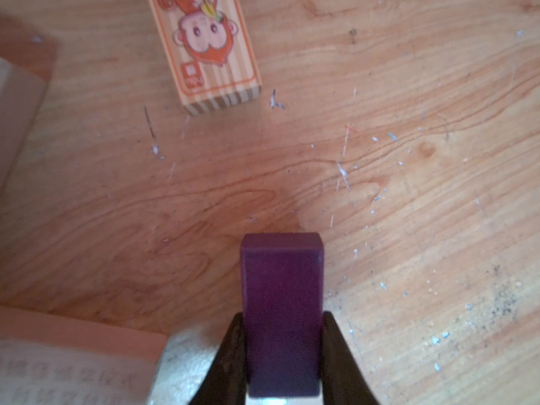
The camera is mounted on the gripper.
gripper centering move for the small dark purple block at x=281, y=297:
Left 0.1 cm and up 2.2 cm.
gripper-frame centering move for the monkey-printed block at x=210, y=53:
Left 2.7 cm and up 9.4 cm.
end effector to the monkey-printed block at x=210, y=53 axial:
3.2 cm.
